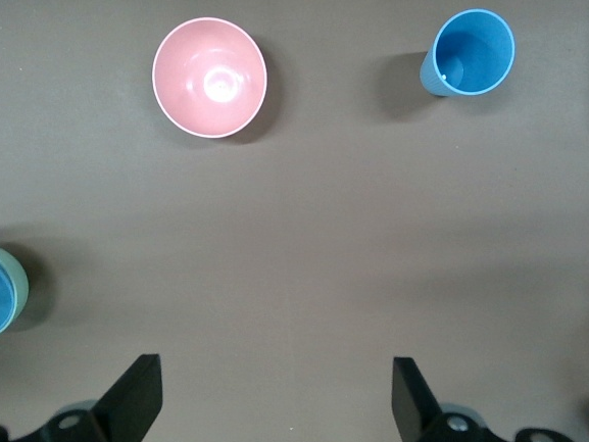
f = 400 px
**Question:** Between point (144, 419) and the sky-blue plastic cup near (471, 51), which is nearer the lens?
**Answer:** point (144, 419)

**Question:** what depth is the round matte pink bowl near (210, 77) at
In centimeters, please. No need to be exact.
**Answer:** 50 centimeters

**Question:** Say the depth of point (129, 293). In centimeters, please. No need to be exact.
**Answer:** 57 centimeters

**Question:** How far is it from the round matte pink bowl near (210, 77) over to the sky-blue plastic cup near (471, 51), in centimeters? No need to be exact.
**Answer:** 32 centimeters

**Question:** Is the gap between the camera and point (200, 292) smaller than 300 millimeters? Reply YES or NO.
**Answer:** NO

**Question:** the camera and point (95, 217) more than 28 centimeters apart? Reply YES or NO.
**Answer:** YES

